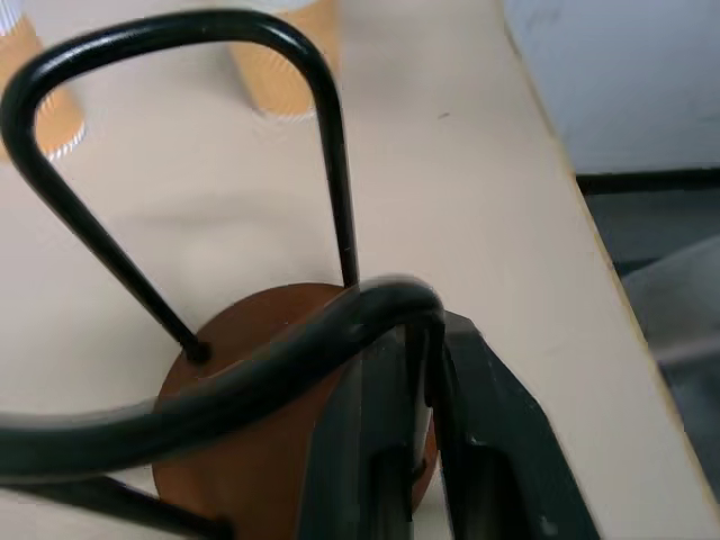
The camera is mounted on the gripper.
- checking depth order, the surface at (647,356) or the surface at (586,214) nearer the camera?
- The surface at (647,356) is nearer.
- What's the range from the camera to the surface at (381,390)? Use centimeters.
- Estimated at 6.8 cm.
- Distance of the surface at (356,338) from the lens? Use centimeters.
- I'd estimate 7.1 cm.
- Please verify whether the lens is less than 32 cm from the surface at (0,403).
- Yes.
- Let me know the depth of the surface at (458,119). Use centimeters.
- 24.5 cm or so.
